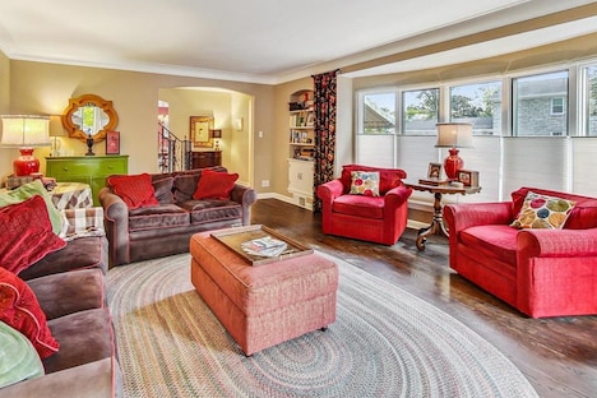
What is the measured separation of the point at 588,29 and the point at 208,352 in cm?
405

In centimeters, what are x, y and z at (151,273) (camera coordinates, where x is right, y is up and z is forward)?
(-133, -67, 305)

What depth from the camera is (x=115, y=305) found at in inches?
97.4

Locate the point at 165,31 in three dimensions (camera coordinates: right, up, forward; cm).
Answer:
(-149, 187, 366)

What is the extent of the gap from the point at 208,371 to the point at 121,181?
247 centimetres

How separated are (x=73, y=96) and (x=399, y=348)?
5302mm

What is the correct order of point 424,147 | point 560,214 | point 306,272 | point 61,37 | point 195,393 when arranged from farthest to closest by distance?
point 424,147 → point 61,37 → point 560,214 → point 306,272 → point 195,393

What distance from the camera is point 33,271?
195 centimetres

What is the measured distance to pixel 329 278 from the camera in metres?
2.20

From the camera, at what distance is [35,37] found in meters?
3.74

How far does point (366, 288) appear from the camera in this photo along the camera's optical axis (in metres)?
2.98

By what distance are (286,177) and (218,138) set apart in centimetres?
337

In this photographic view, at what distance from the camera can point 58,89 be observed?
4.66 meters

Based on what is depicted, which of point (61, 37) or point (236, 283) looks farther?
point (61, 37)

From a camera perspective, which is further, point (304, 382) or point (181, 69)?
point (181, 69)

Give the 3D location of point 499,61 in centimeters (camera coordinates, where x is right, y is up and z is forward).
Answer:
(223, 156, 411)

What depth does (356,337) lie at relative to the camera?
229 centimetres

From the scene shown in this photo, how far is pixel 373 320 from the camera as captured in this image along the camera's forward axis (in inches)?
98.1

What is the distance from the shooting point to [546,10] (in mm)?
3129

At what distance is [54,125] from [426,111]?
5.32 meters

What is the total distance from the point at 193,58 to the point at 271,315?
4170mm

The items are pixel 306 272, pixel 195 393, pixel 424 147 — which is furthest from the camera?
pixel 424 147

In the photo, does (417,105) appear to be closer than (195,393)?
No
